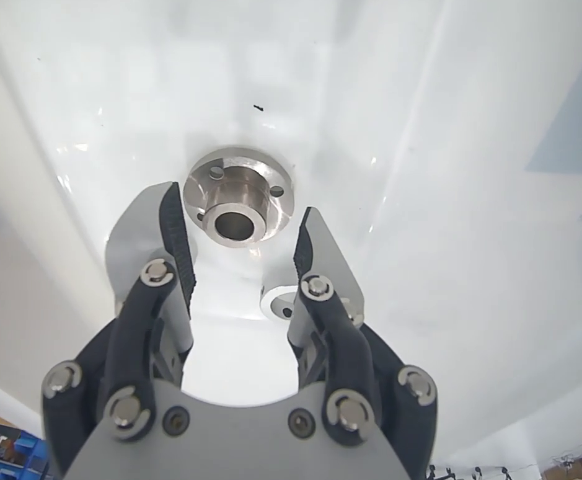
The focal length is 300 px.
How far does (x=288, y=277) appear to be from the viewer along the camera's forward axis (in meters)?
0.190

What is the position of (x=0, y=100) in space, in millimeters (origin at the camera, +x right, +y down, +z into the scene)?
(-136, -65, 110)

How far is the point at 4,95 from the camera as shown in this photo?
10.8cm

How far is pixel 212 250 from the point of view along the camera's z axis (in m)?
0.184

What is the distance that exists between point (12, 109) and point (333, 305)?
0.167m

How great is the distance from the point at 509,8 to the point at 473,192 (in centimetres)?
7.9

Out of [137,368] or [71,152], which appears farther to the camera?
[71,152]

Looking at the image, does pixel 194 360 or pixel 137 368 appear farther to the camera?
pixel 194 360

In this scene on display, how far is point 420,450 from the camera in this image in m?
0.070

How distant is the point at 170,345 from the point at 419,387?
6.5 centimetres

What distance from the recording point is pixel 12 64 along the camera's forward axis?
0.099 metres

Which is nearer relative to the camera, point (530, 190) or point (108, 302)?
point (530, 190)

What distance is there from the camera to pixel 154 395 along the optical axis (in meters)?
0.061

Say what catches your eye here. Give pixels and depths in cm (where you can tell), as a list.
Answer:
- clear plastic tray [411,70]
- flat metal ring [280,306]
- flanged metal bushing [238,202]: 12.6 cm

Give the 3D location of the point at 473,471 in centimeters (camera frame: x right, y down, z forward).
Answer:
(188.4, 238.6, 335.7)

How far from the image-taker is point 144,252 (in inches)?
3.42

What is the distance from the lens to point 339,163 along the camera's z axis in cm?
14.2
